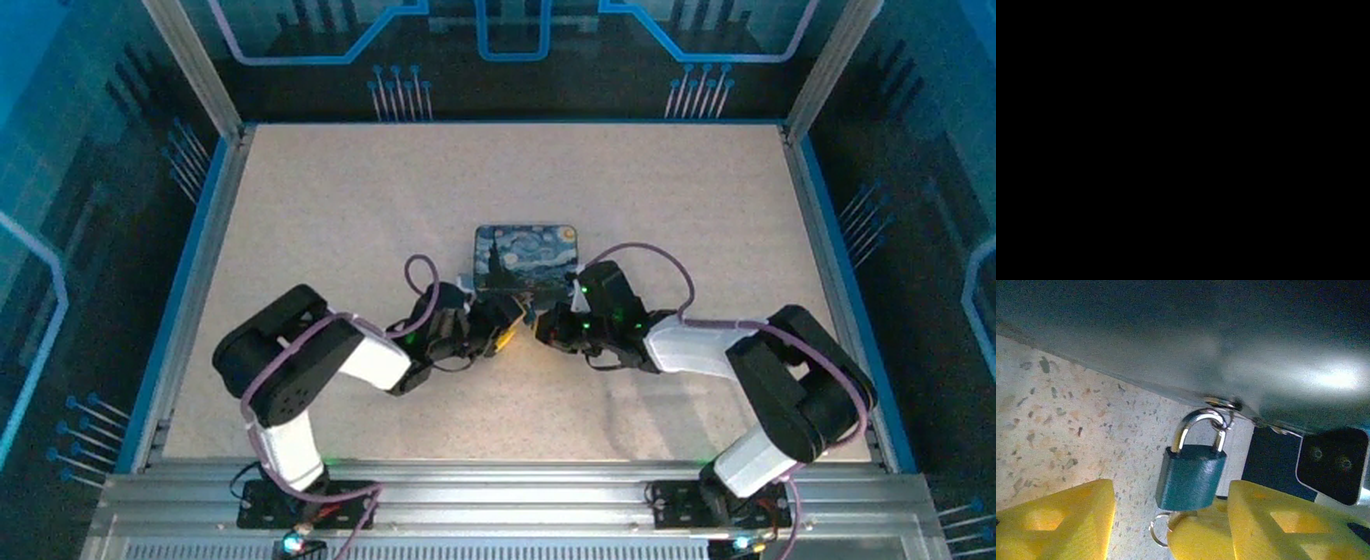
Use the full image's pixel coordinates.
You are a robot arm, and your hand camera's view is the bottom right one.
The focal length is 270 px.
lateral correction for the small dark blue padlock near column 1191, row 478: right 0.7 centimeters
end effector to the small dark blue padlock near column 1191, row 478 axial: 0.5 centimeters
